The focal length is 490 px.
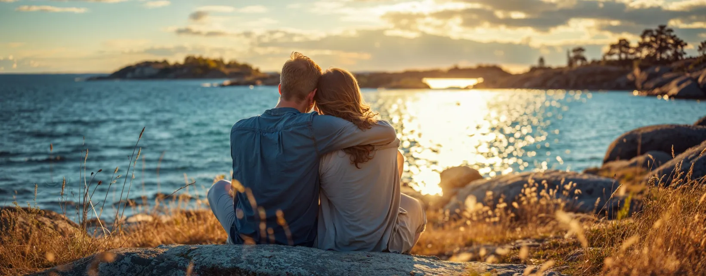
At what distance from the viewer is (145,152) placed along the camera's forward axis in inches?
1018

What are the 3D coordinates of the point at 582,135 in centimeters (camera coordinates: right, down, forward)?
(1502, -18, 3216)

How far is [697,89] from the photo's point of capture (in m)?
49.4

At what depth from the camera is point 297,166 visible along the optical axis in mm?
3574

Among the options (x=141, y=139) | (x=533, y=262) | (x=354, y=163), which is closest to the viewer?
(x=354, y=163)

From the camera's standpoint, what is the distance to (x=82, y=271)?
295 centimetres

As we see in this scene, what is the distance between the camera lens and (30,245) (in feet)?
13.8

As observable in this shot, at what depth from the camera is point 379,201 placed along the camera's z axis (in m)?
3.82

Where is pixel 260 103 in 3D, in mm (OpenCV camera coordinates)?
(-13739, -5068, 72812)

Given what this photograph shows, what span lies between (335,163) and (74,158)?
76.4 feet

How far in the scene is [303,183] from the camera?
143 inches

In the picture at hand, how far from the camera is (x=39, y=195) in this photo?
13391 millimetres

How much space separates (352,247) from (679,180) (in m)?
2.45

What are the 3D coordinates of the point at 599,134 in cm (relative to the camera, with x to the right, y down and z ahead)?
(1602, -21, 3195)

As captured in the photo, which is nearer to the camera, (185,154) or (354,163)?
(354,163)

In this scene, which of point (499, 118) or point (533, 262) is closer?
point (533, 262)

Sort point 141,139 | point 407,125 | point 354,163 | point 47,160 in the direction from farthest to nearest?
1. point 407,125
2. point 141,139
3. point 47,160
4. point 354,163

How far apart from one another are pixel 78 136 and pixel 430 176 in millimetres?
23905

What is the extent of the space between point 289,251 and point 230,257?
0.39 metres

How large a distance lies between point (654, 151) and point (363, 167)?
11411 millimetres

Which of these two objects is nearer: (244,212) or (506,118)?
(244,212)

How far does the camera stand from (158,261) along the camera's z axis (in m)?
3.05

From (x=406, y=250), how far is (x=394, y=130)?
3.92 feet
